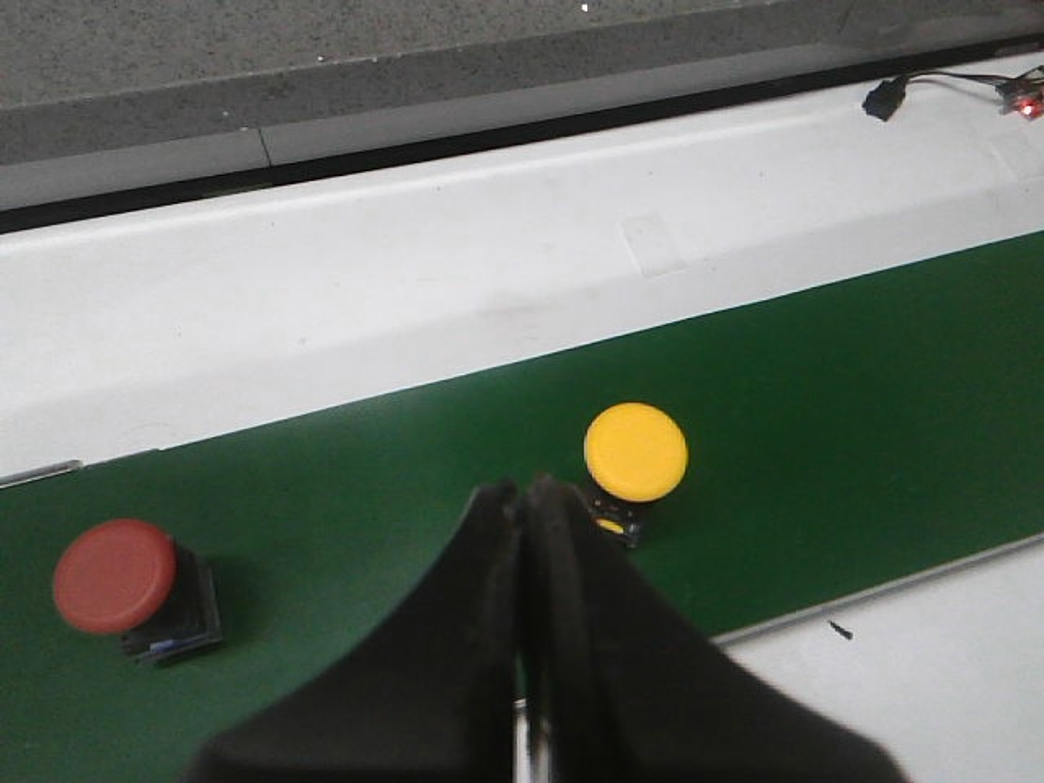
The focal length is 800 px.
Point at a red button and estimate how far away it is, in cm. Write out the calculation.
Pixel: (115, 575)
Endpoints: (54, 576), (173, 576)
Apparent span = 173 − 54 = 119 px
Physical span ≈ 3.8 cm
Distance from the camera = focal length × physical span ÷ apparent span = 800 × 3.8 ÷ 119 = 25.5 cm
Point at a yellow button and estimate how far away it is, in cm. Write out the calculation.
Pixel: (637, 452)
Endpoints: (584, 452), (687, 452)
Apparent span = 687 − 584 = 103 px
Physical span ≈ 3.8 cm
Distance from the camera = focal length × physical span ÷ apparent span = 800 × 3.8 ÷ 103 = 29.5 cm
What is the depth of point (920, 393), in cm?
39.0
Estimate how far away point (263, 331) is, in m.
0.46
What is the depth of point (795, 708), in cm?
6.5
